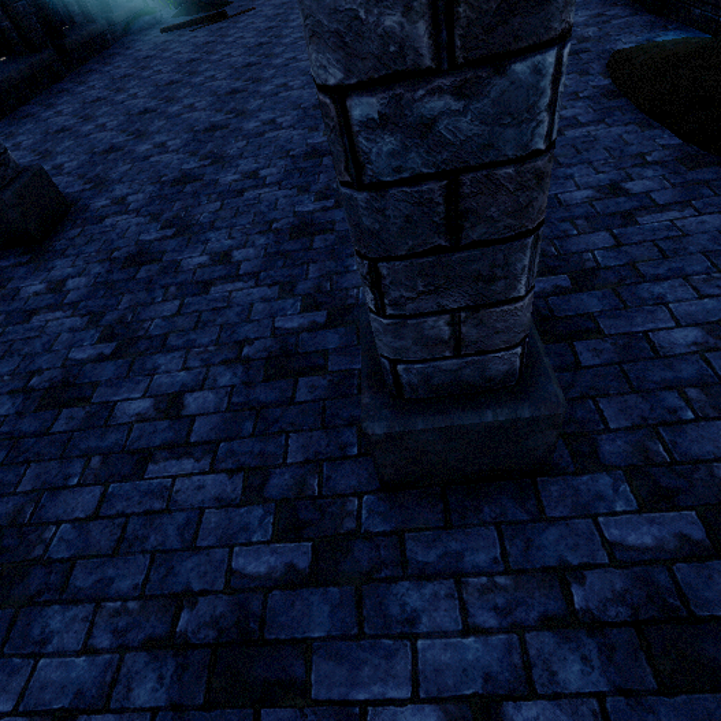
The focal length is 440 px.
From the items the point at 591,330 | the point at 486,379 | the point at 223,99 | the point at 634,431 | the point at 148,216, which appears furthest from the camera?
the point at 223,99

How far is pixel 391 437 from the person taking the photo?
159cm

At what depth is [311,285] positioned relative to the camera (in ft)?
10.1

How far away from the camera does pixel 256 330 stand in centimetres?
287

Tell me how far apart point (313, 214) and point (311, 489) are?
256 centimetres

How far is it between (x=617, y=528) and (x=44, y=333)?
3840 mm

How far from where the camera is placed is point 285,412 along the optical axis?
7.71 ft

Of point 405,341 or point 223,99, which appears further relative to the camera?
point 223,99

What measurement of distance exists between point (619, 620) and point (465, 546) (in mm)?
544

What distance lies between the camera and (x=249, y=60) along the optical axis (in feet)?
26.8

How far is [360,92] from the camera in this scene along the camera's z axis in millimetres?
884

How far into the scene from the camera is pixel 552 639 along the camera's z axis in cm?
146

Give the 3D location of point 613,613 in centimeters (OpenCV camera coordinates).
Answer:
(87, 87, 148)

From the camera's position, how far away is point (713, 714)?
4.16 ft

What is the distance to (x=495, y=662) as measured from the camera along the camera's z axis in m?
1.45

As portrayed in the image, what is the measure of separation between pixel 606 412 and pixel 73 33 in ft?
47.8

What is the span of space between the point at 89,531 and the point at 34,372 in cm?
150

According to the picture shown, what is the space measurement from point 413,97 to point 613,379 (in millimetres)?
1769

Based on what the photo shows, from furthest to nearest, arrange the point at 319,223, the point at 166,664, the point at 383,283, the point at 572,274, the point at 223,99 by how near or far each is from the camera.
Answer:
the point at 223,99 → the point at 319,223 → the point at 572,274 → the point at 166,664 → the point at 383,283

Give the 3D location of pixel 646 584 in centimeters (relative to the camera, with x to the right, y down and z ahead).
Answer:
(100, 79, 152)

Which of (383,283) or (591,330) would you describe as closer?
(383,283)

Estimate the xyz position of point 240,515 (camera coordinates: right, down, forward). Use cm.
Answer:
(-55, 71, 199)

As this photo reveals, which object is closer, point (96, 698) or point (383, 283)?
point (383, 283)
